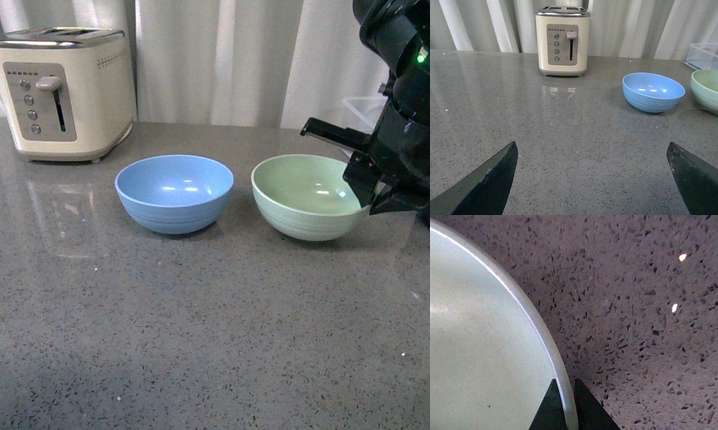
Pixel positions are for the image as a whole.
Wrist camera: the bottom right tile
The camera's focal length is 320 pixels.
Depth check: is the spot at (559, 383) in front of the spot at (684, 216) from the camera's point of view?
yes
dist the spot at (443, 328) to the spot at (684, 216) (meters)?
0.107 m
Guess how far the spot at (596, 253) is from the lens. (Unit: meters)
0.131 m
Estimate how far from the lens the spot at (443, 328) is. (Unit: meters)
0.129 m
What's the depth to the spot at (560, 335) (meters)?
0.133 m
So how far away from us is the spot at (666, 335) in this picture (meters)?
0.132 m
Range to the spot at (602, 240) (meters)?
0.131 m
